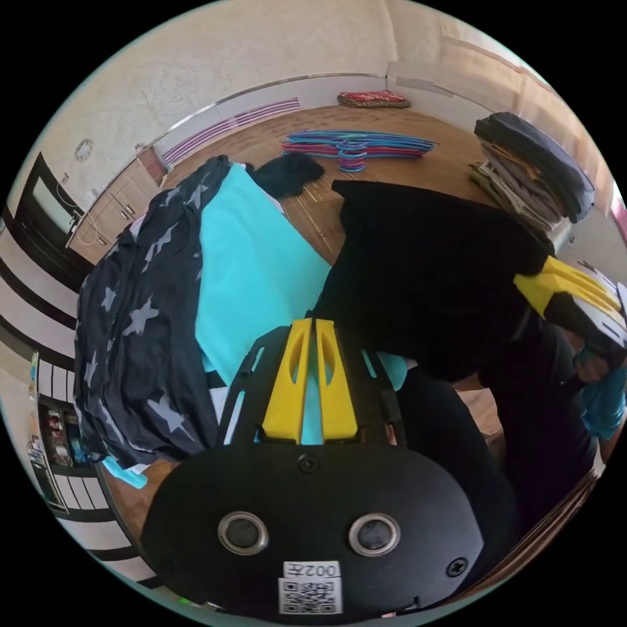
d_depth(pixel x=417, y=176, pixel x=289, y=340) ... 273 millimetres
sensor-to-pixel x=174, y=241 distance ... 266 millimetres
camera range to pixel x=311, y=288 ... 260 millimetres
